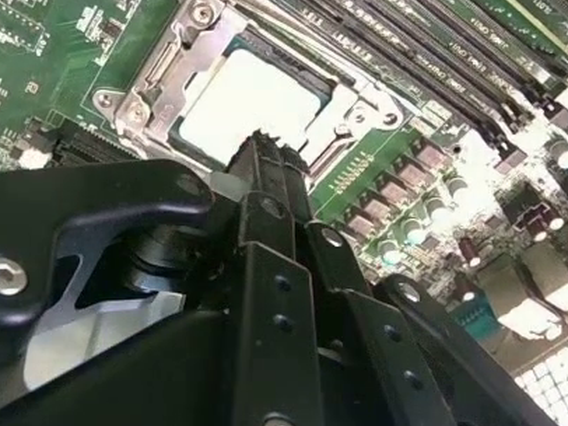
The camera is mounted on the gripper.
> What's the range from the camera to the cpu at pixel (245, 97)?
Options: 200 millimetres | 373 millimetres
200 millimetres
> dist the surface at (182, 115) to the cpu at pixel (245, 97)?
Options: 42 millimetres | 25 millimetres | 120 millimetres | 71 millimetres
25 millimetres
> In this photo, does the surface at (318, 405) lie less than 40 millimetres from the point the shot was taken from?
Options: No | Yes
No
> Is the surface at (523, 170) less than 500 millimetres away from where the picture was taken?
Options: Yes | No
Yes
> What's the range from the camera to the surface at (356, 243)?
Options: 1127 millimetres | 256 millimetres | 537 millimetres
256 millimetres
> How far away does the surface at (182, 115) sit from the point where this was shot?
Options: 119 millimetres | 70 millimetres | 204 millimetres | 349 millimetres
204 millimetres
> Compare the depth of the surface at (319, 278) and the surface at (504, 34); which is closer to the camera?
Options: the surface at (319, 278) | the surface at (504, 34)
the surface at (319, 278)
